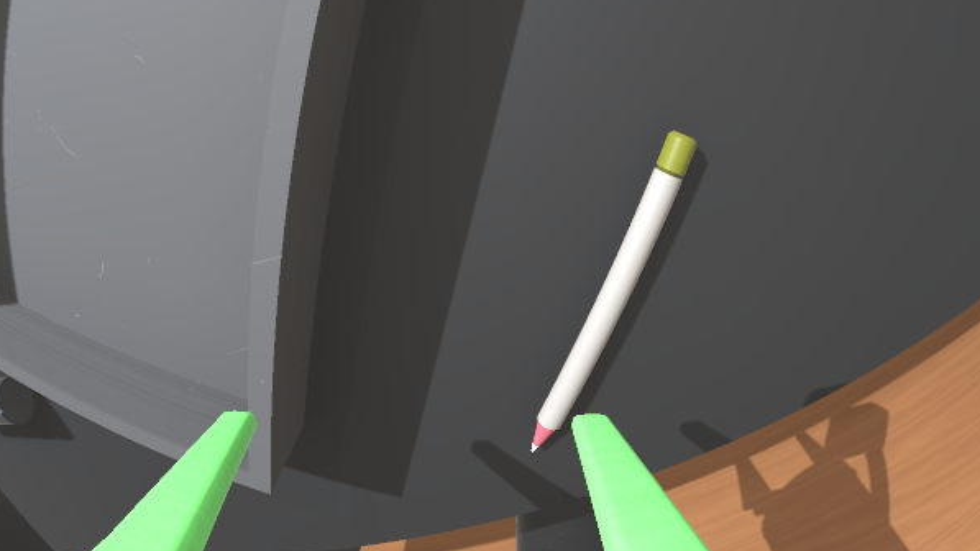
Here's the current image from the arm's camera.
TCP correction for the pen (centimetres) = right 4.8; up 1.3
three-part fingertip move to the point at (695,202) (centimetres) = right 6.9; up 3.2; forward 4.1
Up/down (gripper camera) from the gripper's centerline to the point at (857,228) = up
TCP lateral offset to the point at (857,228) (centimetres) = right 12.5
